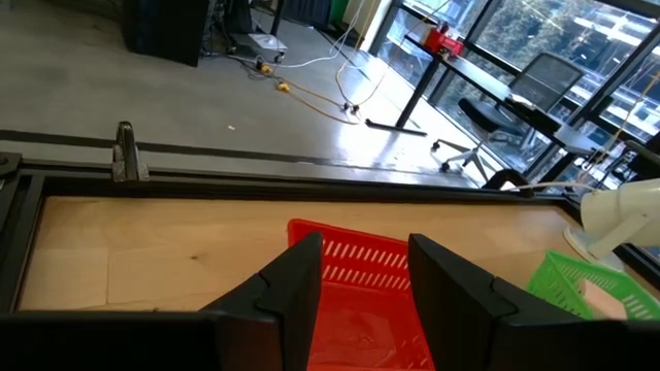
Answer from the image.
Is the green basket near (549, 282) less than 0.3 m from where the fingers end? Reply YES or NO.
NO

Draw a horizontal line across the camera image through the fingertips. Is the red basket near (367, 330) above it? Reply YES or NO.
NO

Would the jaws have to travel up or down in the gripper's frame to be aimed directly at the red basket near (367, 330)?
down

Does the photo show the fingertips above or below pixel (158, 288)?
above

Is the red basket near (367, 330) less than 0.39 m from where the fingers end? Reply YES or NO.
YES

